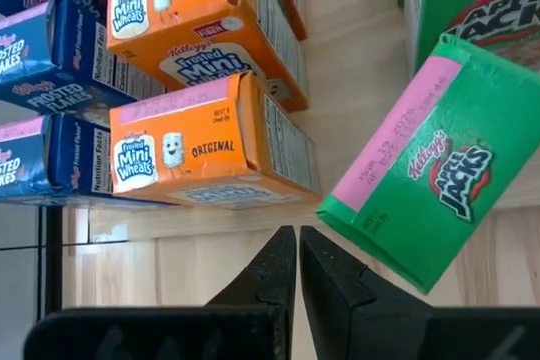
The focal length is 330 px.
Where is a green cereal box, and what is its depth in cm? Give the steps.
Location: (475, 114)
Edges: (374, 255), (512, 63)
Span in the image = √((512 − 374)² + (255 − 63)²) = 236 px
Actual span ≈ 6.9 cm
Distance = focal length × actual span / span in the image = 330 × 6.9 / 236 = 9.6 cm
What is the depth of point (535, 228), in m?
0.22
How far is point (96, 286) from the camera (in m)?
0.35
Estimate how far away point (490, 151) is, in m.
0.09
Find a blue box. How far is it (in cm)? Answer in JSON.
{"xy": [37, 158], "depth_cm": 15.9}
